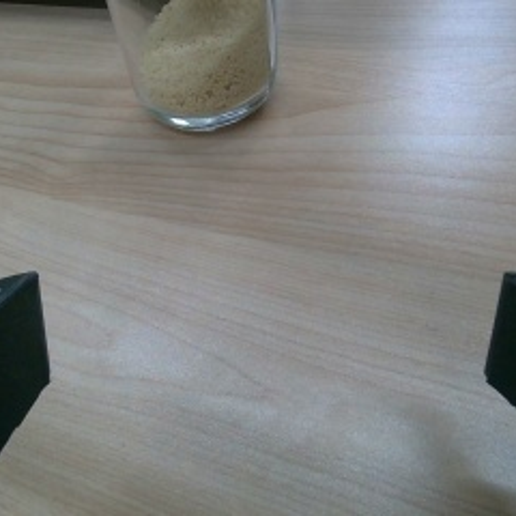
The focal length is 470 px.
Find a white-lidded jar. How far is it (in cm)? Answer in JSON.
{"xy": [198, 44], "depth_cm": 16.0}
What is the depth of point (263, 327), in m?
0.14
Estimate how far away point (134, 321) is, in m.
0.14
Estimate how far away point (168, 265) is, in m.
0.15
